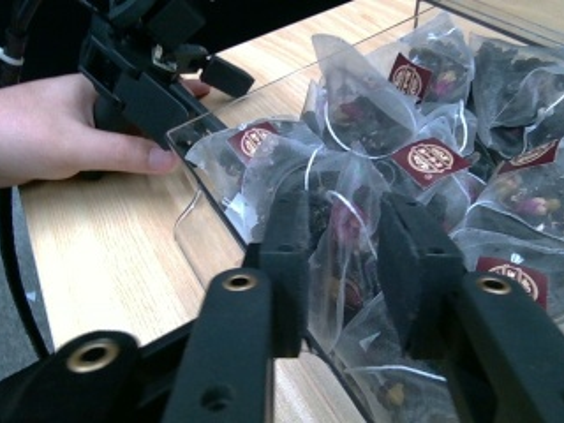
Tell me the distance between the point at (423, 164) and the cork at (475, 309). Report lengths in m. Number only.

Not in this picture.

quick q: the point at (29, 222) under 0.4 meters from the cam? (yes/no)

Yes.

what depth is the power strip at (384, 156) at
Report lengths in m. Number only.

Not visible.

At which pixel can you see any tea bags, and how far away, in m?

(462, 166), 0.124 meters

